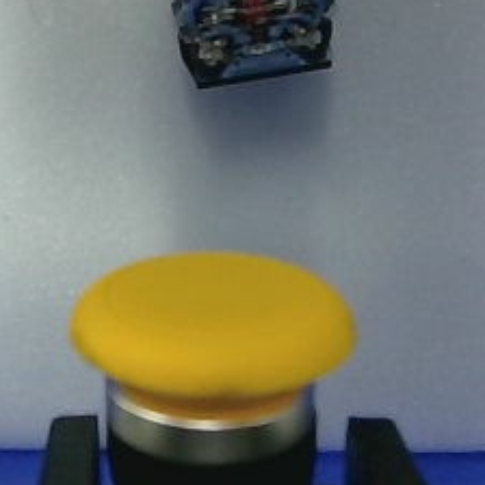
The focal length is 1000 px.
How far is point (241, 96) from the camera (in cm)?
26.5
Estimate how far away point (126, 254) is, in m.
0.274
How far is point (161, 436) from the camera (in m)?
0.130
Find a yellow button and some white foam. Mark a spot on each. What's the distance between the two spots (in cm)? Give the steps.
Yellow button: pixel (208, 325), depth: about 13.5 cm
White foam: pixel (386, 169), depth: about 26.8 cm
Offset across the image: about 5.6 cm
Depth offset = 26.8 - 13.5 = 13.3 cm
Total distance = sqrt(offset across the image^2 + depth offset^2) = sqrt(5.6^2 + 13.3^2) = 14.4 cm
